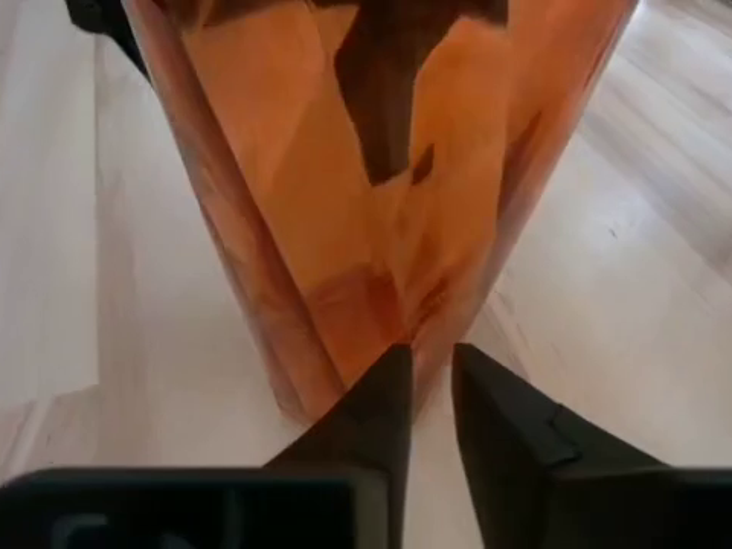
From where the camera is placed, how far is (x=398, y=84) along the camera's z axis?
0.07 m

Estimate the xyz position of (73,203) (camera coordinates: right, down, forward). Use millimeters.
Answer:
(-128, -31, 224)

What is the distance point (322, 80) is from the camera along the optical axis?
7.3cm

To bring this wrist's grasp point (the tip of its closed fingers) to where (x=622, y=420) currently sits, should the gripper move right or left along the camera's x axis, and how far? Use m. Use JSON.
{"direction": "right", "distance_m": 0.071}

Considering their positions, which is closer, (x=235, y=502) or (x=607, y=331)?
(x=235, y=502)

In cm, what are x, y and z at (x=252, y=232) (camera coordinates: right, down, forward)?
(-2.1, -0.8, 9.3)

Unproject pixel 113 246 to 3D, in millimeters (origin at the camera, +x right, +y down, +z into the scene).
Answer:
(-103, -12, 207)

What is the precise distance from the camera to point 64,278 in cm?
19.5

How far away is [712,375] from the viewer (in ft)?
0.57

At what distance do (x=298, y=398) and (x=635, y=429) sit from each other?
0.11m

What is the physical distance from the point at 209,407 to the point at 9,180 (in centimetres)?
15.7

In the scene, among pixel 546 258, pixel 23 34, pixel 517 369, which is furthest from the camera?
pixel 23 34

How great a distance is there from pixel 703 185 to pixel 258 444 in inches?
9.95

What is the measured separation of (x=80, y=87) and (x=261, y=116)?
268 millimetres

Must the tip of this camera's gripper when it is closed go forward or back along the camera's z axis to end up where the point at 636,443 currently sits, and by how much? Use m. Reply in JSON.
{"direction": "forward", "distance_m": 0.049}

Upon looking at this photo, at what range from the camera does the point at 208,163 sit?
3.37 inches

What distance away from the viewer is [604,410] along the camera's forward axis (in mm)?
165

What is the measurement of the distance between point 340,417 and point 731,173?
11.29 inches

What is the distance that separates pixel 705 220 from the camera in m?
0.23

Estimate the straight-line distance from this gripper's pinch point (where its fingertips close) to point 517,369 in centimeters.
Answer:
7.8

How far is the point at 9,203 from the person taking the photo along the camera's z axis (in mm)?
222

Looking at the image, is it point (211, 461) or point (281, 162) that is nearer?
point (281, 162)

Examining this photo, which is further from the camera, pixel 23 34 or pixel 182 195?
pixel 23 34

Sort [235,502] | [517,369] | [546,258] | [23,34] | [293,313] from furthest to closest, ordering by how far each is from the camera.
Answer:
[23,34] > [546,258] > [517,369] > [293,313] > [235,502]

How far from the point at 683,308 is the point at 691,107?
0.18 m

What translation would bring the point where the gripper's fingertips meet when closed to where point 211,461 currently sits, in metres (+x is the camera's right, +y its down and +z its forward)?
(-0.062, 0.037, 0.042)

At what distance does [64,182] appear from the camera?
0.23 metres
